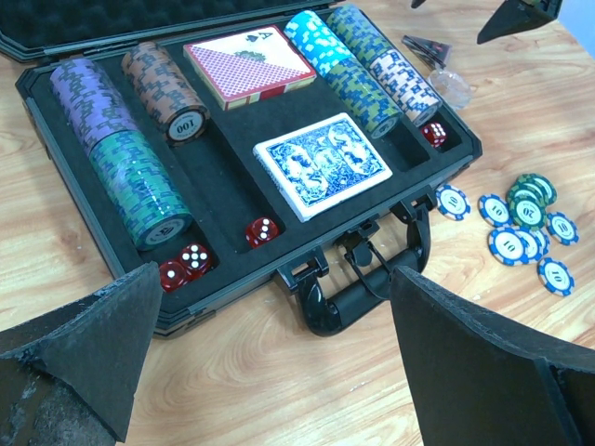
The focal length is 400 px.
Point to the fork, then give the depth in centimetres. This image doesn't seem to have a fork in it.
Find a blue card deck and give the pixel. (323, 164)
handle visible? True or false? true
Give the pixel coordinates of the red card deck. (249, 68)
